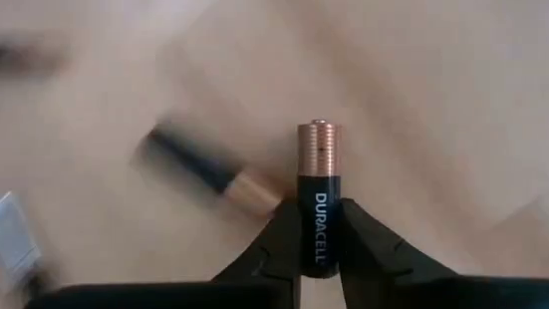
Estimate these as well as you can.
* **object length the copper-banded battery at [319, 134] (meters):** 0.048
